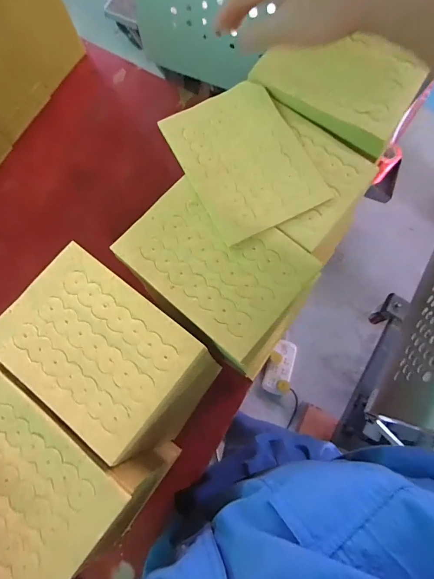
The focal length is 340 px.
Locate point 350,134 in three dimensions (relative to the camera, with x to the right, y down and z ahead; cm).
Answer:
(13.6, -15.8, 34.5)

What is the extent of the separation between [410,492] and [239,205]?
25.3 centimetres

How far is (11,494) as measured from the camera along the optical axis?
26.7cm

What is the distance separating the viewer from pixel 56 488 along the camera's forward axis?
0.879ft

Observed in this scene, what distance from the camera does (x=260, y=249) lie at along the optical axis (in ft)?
1.04

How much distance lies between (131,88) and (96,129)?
10.4 centimetres

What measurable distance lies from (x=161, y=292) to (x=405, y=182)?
1308 mm

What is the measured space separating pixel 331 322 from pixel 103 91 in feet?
3.70

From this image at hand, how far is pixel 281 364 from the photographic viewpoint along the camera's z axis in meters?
1.30

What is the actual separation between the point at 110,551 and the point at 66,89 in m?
0.71

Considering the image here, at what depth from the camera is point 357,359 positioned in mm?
1346

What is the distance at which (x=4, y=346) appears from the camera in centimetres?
29.4

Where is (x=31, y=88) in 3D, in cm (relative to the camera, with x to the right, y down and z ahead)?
(-30.4, -33.0, 54.7)

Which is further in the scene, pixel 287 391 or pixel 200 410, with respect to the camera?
pixel 287 391

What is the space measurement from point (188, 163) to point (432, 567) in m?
0.34

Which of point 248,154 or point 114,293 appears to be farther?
point 248,154

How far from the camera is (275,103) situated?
35.4 centimetres

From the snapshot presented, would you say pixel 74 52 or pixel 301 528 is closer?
pixel 301 528

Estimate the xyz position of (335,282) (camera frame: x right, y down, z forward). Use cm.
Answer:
(48.3, -2.9, 138.3)

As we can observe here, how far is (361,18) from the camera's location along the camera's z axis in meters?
0.24

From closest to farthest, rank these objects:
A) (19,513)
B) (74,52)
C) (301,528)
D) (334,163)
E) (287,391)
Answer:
(301,528), (19,513), (334,163), (74,52), (287,391)

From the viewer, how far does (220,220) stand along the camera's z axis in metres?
0.33

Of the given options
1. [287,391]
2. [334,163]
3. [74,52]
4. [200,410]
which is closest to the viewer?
[334,163]
